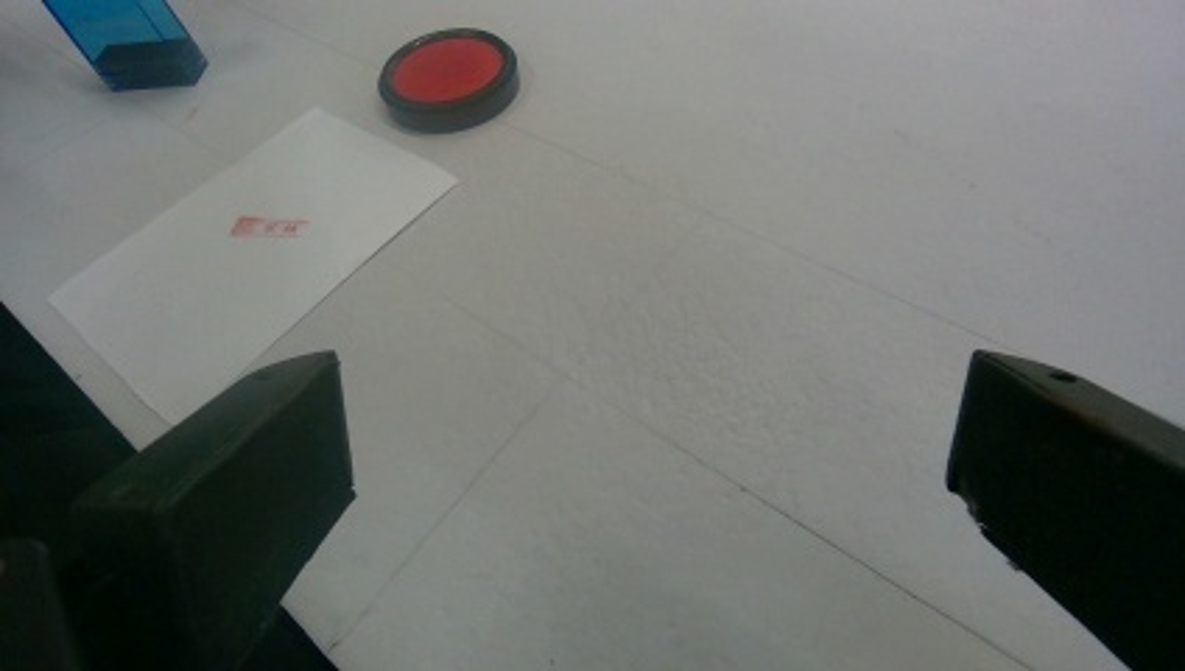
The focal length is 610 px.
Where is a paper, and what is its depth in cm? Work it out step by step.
Pixel: (194, 294)
Endpoints: (111, 365), (371, 136)
Span in the image = sqrt((371 - 111)**2 + (365 - 136)**2) = 346 px
True span ~ 14.5 cm
Depth = focal length * true span / span in the image = 610 * 14.5 / 346 = 25.6 cm
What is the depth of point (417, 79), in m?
0.295
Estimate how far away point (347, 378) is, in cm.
21.7
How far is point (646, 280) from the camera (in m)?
0.230
